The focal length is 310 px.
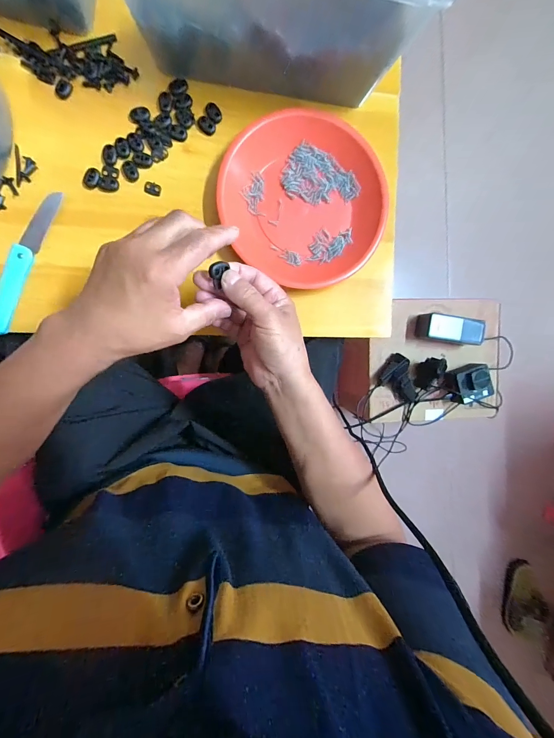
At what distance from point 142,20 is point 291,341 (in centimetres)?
33.6

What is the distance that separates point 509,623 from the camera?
103.1 cm

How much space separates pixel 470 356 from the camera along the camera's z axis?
75.3 cm

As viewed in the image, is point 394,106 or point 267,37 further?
point 394,106

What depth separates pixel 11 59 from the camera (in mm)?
336

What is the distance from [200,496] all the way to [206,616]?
0.155m

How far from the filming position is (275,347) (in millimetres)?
287

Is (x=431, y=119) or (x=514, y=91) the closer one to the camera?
(x=514, y=91)

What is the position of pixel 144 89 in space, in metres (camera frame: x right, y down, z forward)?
(-0.150, -0.317, 0.353)

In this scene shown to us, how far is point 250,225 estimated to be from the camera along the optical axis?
14.71 inches

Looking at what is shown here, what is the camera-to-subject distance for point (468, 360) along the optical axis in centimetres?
75.8

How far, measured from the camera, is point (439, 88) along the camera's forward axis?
914mm

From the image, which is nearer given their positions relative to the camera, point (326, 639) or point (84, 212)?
point (326, 639)

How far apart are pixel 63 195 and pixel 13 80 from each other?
12.8 cm

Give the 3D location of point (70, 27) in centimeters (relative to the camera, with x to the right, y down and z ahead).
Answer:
(-22.9, -37.9, 34.5)

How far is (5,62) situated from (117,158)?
14.7cm

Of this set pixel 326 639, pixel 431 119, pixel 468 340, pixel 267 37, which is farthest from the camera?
pixel 431 119

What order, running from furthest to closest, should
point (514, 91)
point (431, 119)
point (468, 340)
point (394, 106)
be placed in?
point (431, 119) → point (514, 91) → point (468, 340) → point (394, 106)

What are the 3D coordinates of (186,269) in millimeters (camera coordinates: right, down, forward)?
(-70, -78, 244)

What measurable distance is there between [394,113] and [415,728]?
0.563 meters

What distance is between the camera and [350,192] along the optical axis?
0.382 metres

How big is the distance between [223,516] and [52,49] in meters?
0.535

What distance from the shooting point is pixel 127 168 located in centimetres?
35.6
